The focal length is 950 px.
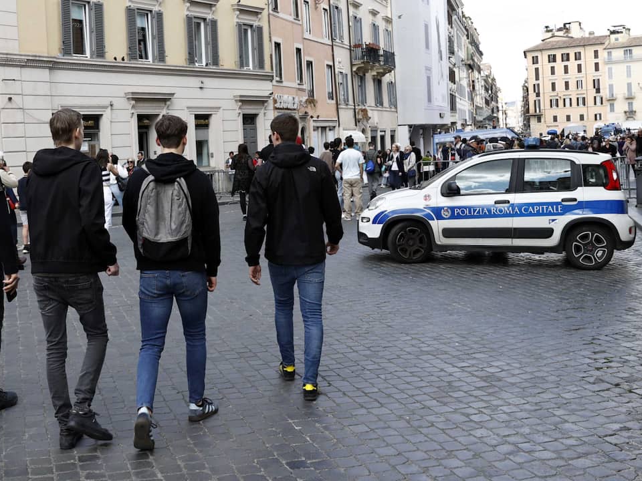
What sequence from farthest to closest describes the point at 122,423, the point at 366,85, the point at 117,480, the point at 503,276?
the point at 366,85 > the point at 503,276 > the point at 122,423 > the point at 117,480

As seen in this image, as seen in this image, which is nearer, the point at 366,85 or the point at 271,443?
the point at 271,443

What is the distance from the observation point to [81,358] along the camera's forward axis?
315 inches

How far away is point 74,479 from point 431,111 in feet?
214

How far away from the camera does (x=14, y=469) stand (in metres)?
5.14

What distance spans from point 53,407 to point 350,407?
190 centimetres

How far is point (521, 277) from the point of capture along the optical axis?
12445 millimetres

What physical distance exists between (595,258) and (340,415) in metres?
8.02

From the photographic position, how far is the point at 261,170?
21.8 ft

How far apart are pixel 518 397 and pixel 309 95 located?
4140 cm

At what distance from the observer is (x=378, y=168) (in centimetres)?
2765

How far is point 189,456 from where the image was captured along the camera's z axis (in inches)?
208

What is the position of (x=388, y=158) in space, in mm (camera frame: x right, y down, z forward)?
(2115, -2553, 29544)

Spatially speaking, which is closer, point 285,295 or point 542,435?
point 542,435

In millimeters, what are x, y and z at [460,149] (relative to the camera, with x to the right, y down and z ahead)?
(6238, -4085, 42442)

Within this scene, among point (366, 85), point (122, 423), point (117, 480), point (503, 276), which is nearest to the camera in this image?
point (117, 480)

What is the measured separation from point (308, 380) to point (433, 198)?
25.6ft

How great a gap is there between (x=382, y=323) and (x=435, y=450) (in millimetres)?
4086

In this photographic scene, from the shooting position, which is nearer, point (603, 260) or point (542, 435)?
point (542, 435)

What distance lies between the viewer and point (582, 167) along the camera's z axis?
1328 centimetres

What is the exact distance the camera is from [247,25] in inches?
1537

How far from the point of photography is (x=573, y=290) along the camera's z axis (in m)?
11.3

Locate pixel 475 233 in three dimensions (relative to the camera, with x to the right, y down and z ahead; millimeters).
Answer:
(2223, -101, 13685)
